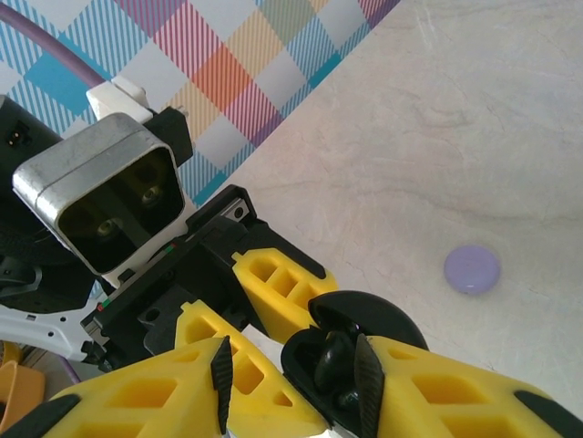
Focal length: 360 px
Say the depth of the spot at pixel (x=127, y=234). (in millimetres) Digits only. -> 124
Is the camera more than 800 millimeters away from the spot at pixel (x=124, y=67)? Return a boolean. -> False
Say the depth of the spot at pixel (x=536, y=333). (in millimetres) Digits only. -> 308
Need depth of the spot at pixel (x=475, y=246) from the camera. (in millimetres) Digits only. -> 354
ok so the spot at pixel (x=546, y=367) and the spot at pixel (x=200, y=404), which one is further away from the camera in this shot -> spot at pixel (x=546, y=367)
